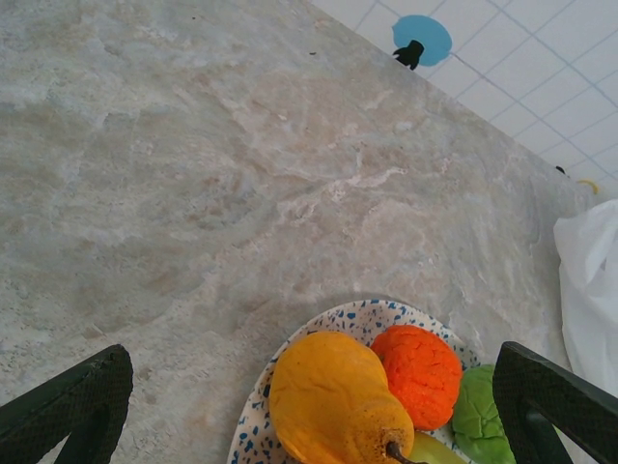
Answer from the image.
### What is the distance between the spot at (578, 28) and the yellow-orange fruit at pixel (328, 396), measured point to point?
22.1 inches.

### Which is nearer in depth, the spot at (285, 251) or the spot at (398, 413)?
The spot at (398, 413).

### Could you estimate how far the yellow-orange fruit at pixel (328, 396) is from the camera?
7.0 inches.

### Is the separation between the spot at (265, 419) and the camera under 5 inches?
No.

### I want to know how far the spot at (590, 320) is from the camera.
16.4 inches.

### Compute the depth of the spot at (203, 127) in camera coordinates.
11.4 inches.

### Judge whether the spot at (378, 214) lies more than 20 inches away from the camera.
No.

